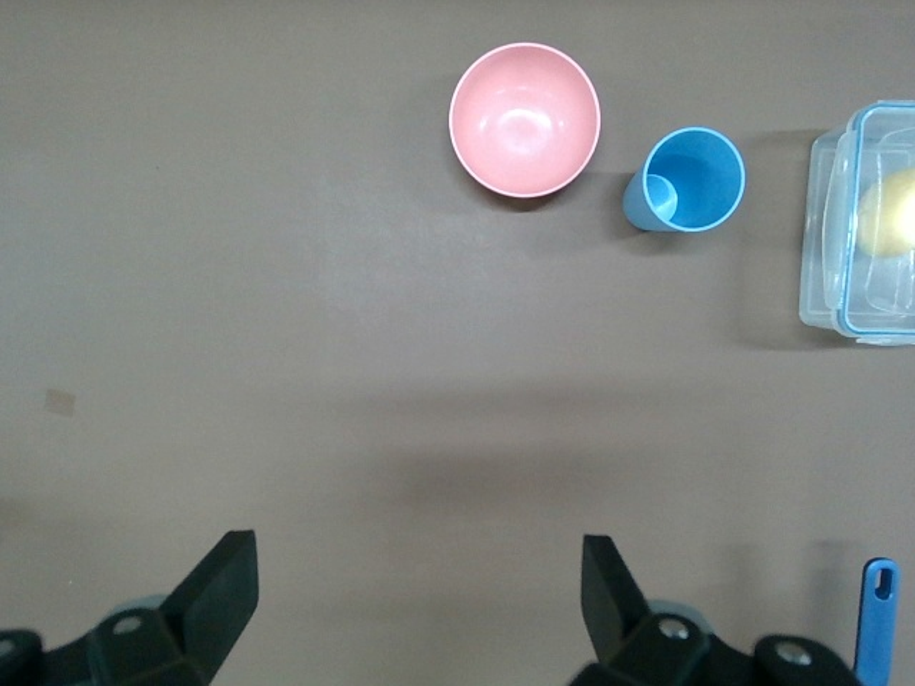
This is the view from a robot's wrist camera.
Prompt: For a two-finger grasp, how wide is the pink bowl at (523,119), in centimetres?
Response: 13.6 centimetres

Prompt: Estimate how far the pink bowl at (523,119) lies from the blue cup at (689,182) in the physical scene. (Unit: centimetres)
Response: 16.6 centimetres

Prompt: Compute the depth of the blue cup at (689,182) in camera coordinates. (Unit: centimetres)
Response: 51.0 centimetres

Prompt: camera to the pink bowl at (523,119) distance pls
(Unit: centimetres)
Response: 52.8 centimetres

